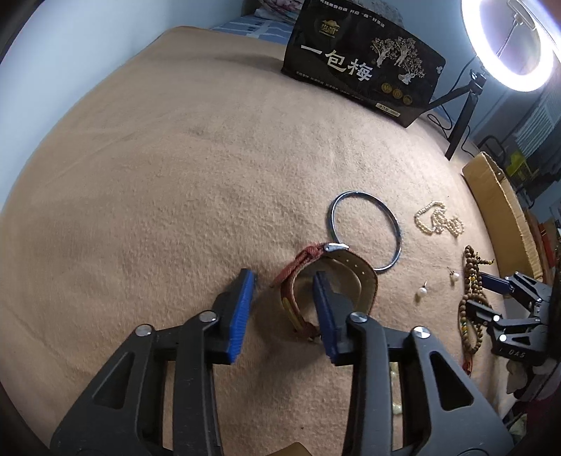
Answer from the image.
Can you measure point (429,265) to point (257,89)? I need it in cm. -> 26.0 cm
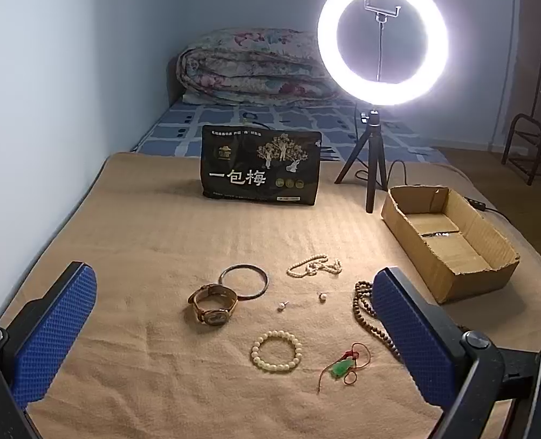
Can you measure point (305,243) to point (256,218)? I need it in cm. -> 11.0 cm
